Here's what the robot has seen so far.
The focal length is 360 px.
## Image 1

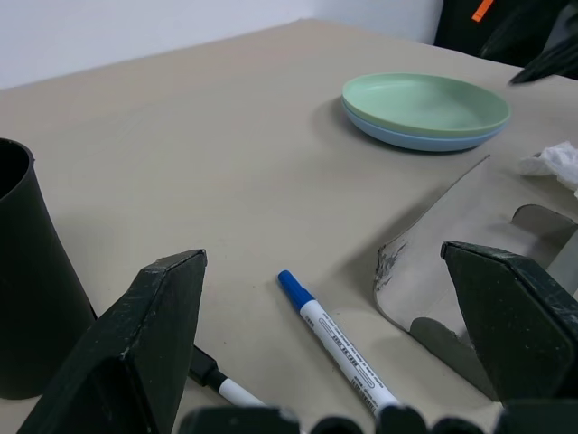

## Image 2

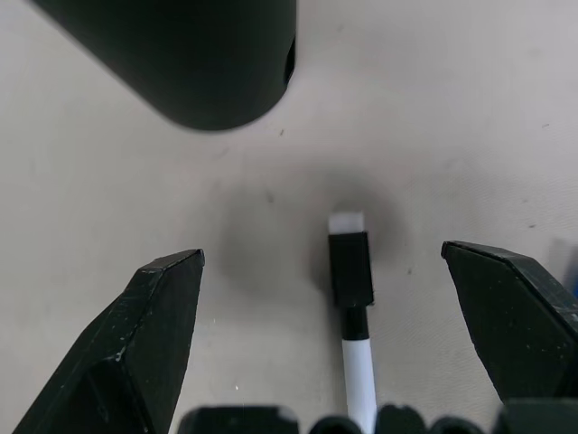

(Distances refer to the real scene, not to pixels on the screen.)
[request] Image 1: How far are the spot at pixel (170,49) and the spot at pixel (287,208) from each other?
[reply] 50.3 cm
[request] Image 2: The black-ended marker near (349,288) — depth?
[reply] 11.2 cm
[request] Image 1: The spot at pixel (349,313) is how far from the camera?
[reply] 21.7 cm
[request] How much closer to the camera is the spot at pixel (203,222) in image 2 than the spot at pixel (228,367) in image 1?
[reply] 6.3 cm
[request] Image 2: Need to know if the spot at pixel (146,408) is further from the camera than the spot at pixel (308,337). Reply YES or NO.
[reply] NO
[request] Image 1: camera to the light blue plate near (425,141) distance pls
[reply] 35.1 cm
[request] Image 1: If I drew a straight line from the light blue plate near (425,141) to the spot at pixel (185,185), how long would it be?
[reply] 23.4 cm
